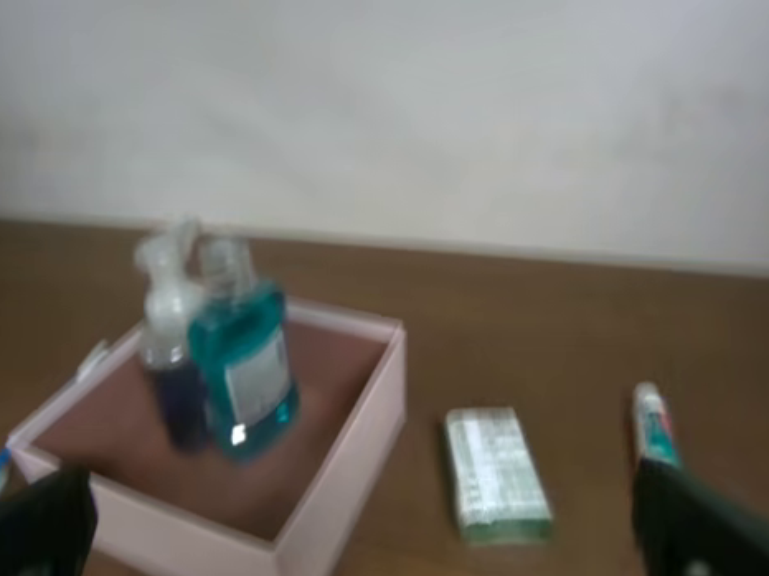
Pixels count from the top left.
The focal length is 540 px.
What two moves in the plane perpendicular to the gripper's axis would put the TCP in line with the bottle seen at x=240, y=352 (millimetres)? 76 millimetres to the left; 114 millimetres down.
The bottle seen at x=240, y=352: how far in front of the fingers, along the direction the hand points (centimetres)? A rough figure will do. 24 centimetres.
